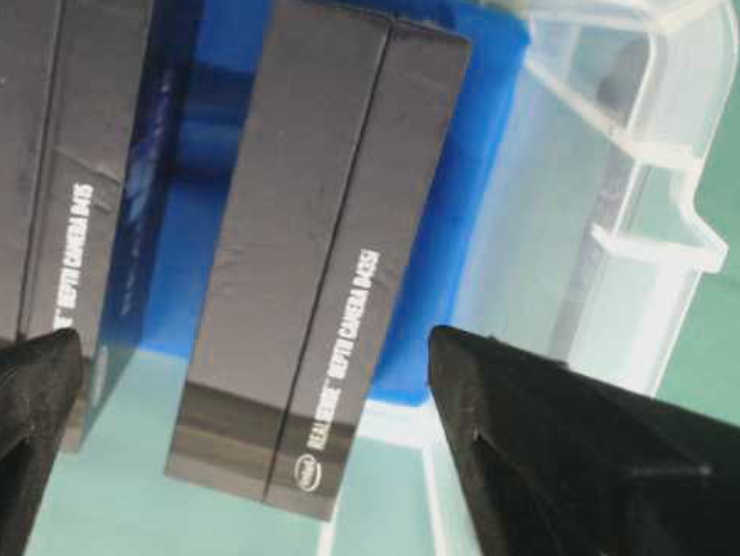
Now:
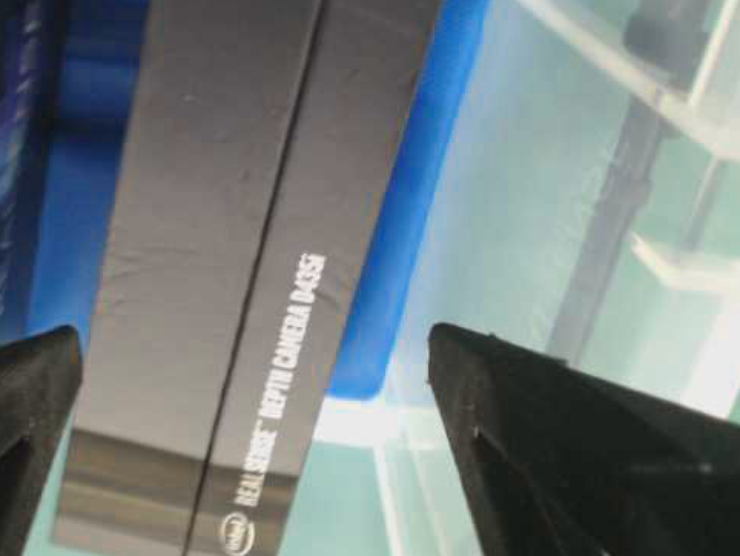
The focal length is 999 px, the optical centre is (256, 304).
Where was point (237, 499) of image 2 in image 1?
[309, 443]
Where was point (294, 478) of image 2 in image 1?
[352, 428]
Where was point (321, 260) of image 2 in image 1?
[376, 255]
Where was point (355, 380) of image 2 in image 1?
[407, 384]
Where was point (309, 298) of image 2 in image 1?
[367, 284]
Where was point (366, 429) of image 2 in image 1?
[415, 426]
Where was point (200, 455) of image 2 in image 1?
[282, 406]
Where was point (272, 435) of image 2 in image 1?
[337, 391]
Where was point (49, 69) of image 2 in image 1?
[174, 123]
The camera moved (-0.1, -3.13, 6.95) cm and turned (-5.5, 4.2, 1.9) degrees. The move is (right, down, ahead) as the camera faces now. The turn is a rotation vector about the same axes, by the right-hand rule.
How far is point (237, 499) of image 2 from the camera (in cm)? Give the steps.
In image 1: (309, 443)
Lens distortion: small
Without the rotation = (309, 443) rotated by (5.5, -4.2, -1.9) degrees = (238, 345)
Shift in y = 345 − 499 = -154 px
Pixels from centre = 345 − 304 = 41 px
Depth = (focal length × move down − pixels from centre × move ahead) / shift = (999 × (-3.13) − 41 × 6.95) / (-154) = (-3126.87 − 284.95) / (-154) = -3411.82 / (-154) = 22.2 cm
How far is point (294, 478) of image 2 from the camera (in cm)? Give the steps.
In image 1: (352, 428)
Lens distortion: small
Without the rotation = (352, 428) rotated by (5.5, -4.2, -1.9) degrees = (280, 329)
Shift in y = 329 − 478 = -149 px
Pixels from centre = 329 − 304 = 25 px
Depth = (focal length × move down − pixels from centre × move ahead) / shift = (999 × (-3.13) − 25 × 6.95) / (-149) = (-3126.87 − 173.75) / (-149) = -3300.62 / (-149) = 22.2 cm
